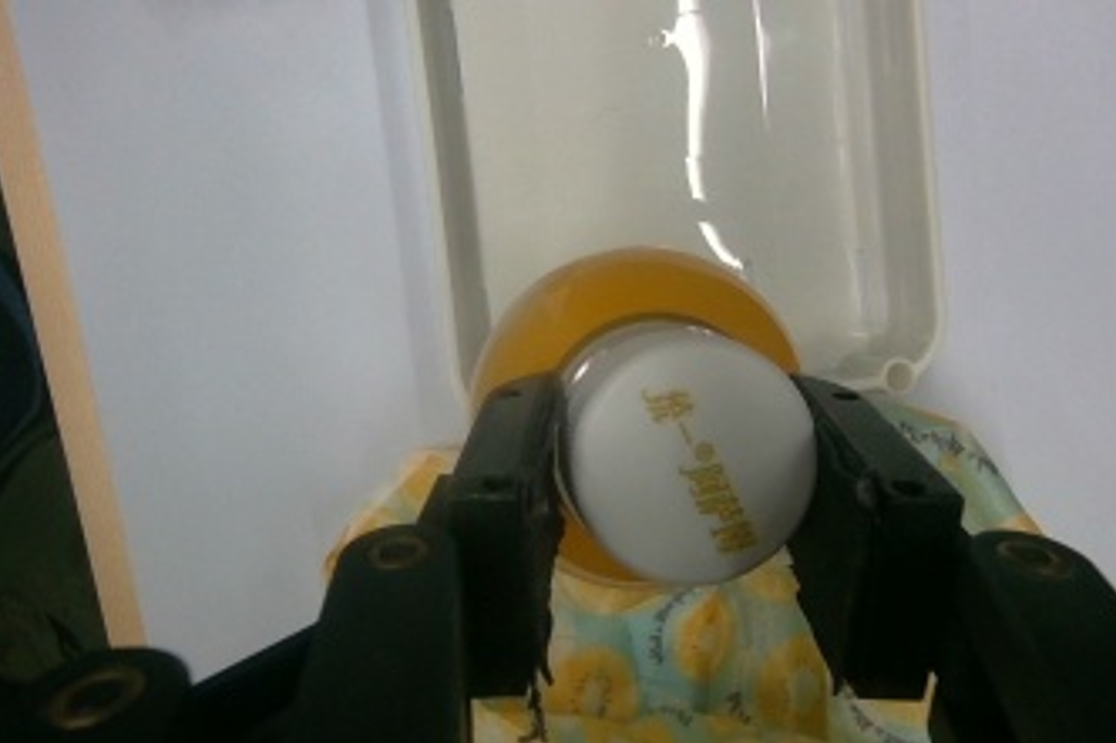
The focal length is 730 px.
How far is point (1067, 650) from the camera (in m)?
0.058
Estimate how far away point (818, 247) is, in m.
0.334
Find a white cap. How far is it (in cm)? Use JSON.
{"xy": [690, 442], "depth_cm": 9.0}
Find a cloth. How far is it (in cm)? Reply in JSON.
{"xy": [700, 714], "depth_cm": 31.5}
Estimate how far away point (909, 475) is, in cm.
7.9
